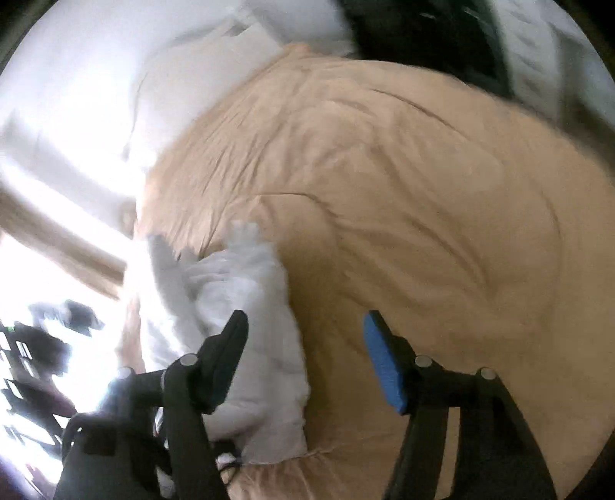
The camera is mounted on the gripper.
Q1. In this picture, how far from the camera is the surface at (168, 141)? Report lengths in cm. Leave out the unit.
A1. 138.0

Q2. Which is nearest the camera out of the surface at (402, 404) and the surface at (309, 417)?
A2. surface at (402, 404)

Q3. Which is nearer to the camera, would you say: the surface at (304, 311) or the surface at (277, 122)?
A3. surface at (304, 311)

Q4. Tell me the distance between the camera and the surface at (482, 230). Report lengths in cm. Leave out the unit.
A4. 20.1

